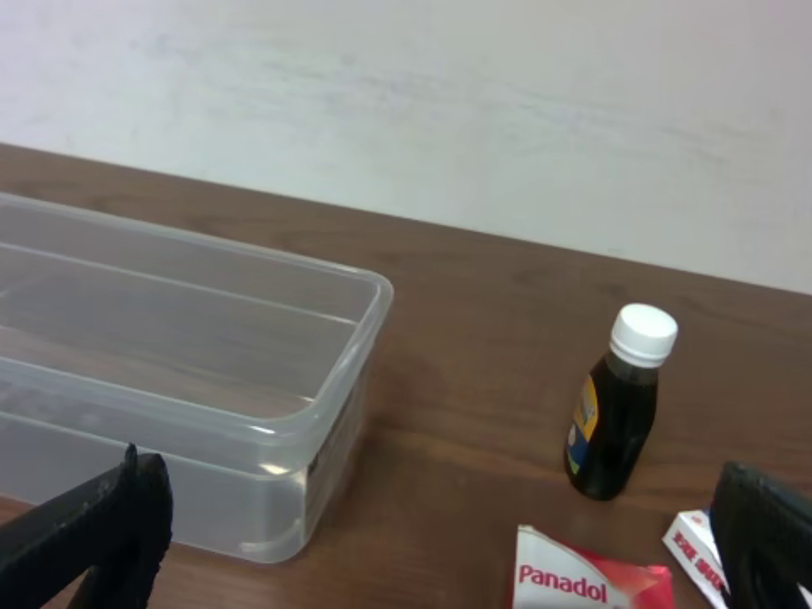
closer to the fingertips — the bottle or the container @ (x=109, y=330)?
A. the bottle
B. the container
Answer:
A.
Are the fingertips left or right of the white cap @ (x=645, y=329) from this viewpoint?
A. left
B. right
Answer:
A.
